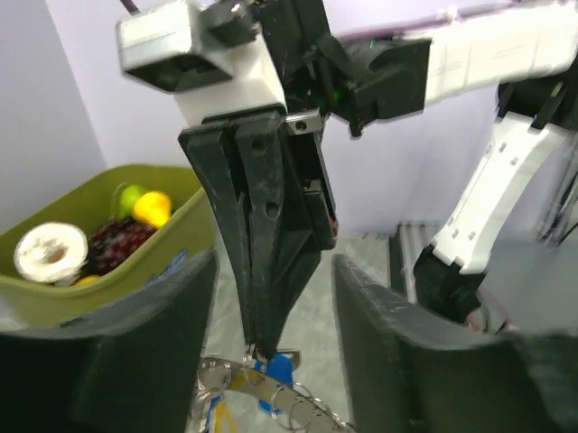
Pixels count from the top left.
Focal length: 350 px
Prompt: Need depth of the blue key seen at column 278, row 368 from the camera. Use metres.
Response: It's about 0.192m away.

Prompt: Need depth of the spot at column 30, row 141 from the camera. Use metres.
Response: It's about 0.678m away.

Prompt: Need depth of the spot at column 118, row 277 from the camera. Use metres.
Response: It's about 0.483m away.

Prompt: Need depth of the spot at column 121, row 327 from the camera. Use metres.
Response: It's about 0.071m away.

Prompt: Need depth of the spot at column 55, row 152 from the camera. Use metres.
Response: It's about 0.731m away.

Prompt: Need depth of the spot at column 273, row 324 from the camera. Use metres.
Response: It's about 0.189m away.

